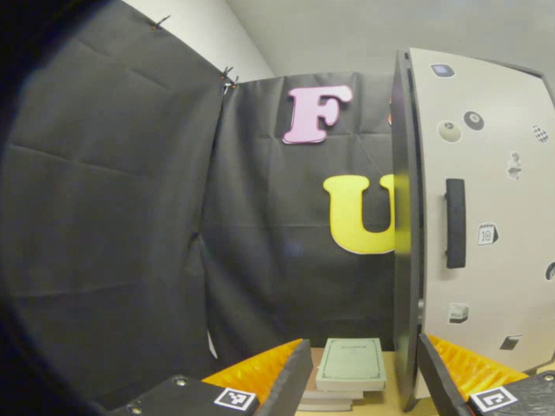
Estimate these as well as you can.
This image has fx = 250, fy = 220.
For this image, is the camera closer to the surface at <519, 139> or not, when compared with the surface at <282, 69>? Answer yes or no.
yes
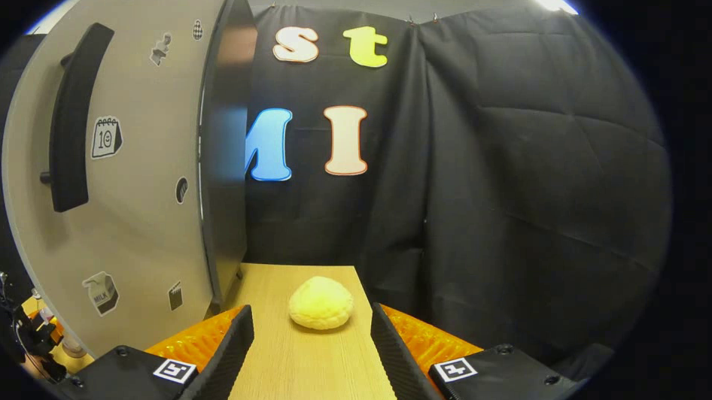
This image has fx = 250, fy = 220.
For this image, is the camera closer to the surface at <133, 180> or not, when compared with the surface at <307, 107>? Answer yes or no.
yes
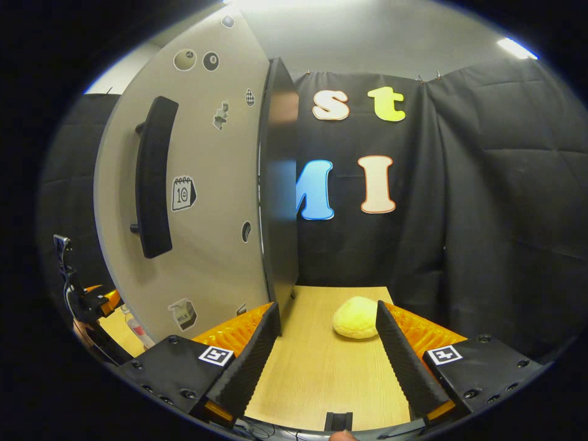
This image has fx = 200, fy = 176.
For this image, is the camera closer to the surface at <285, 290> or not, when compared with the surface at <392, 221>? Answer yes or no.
yes
